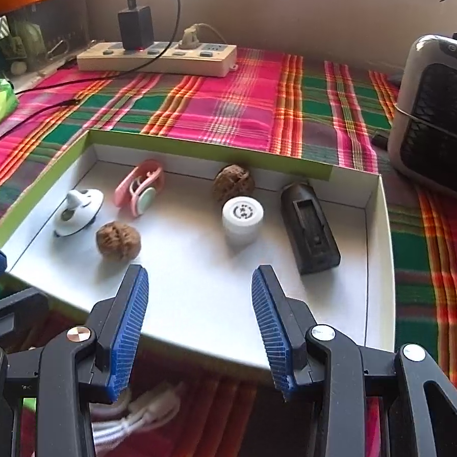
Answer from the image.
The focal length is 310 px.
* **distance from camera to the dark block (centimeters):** 18
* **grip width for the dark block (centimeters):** 3
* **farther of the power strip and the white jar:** power strip
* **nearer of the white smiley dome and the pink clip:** white smiley dome
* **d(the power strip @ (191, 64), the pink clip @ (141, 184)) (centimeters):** 24
